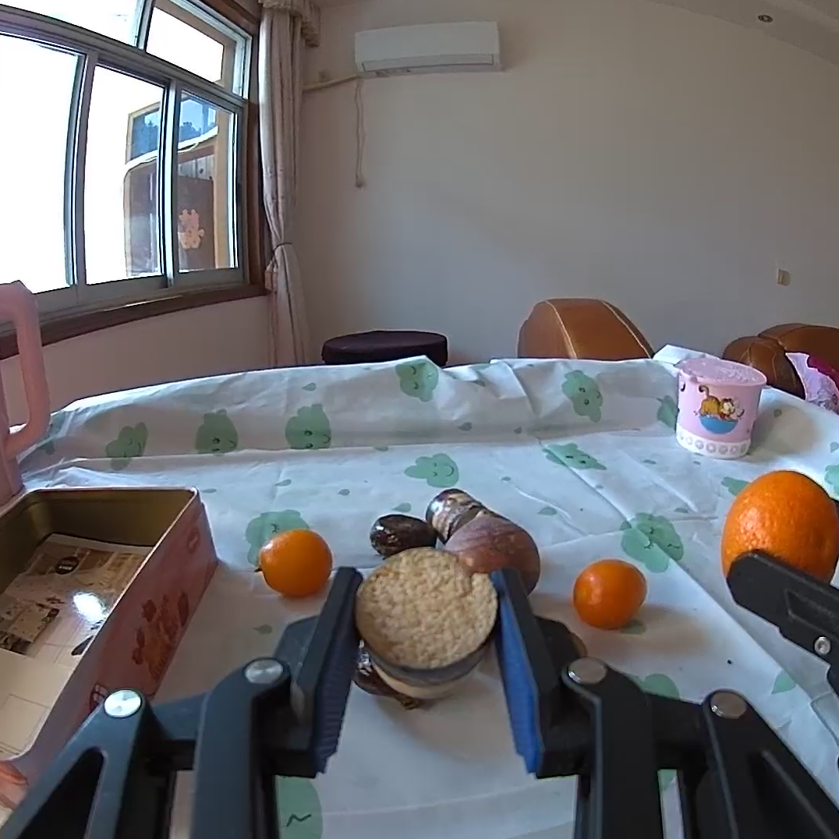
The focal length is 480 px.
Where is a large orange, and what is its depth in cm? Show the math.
Position in the image: (293, 562)
Opposite edges: (295, 529), (295, 596)
Size in pixels = 596 - 529 = 67 px
Real size: about 3.6 cm
Depth = focal length * real size / size in pixels = 480 * 3.6 / 67 = 25.8 cm
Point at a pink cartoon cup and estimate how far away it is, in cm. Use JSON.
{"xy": [718, 394], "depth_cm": 39.5}
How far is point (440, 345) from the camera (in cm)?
215.6
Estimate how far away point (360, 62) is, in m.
1.930
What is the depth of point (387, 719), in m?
0.169
